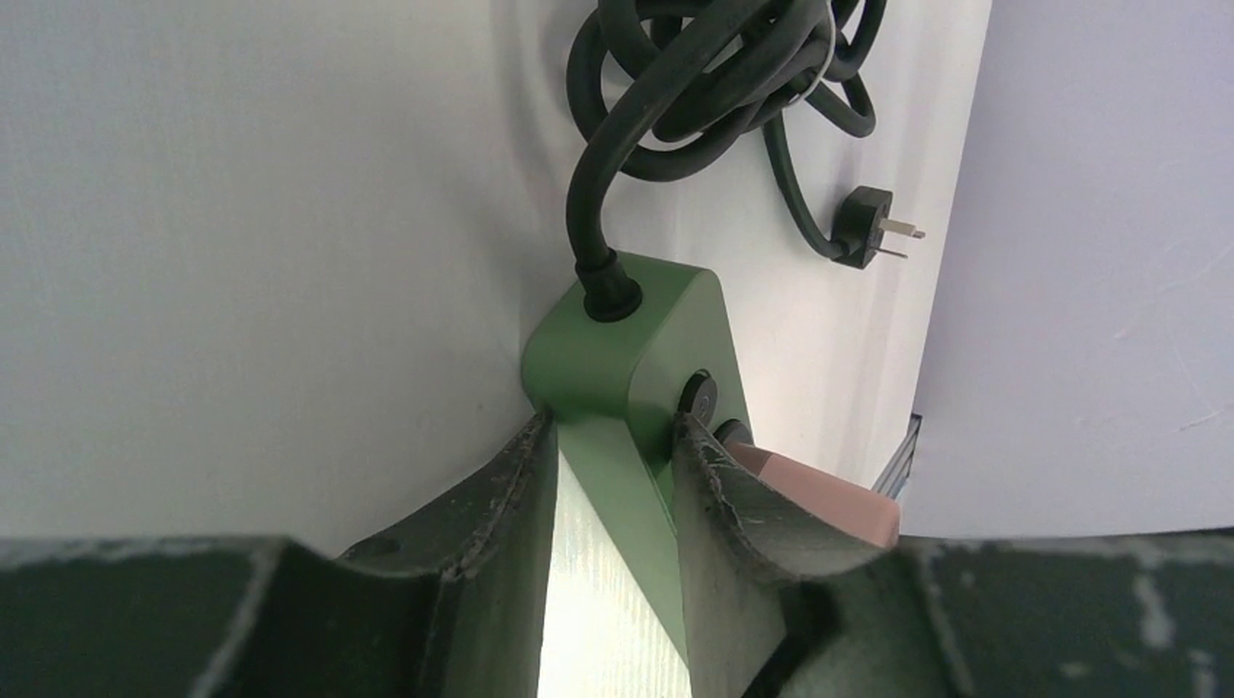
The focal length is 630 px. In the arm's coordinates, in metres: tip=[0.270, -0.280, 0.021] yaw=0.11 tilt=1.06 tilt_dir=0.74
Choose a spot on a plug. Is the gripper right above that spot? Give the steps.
Plug: at (863, 221)
Spot straight below the gripper: (563, 410)
Error right in the image ≈ 0.204 m
Error up in the image ≈ 0.025 m
Image right, in the arm's axes = (cos(yaw), sin(yaw)) = (cos(0.11), sin(0.11)) = (0.994, 0.110)
Image up, in the arm's axes = (-sin(yaw), cos(yaw)) = (-0.110, 0.994)
Move = error right · image right + error up · image up = 0.204 · (0.994, 0.110) + 0.025 · (-0.110, 0.994) = (0.200, 0.047) m
Goal = tip + move = (0.270, -0.280) + (0.200, 0.047) = (0.470, -0.233) m
Distance to move = √(0.200² + 0.047²) = 0.205 m
Lined up (within 0.02 m)? 0.205 ≥ 0.02, so no
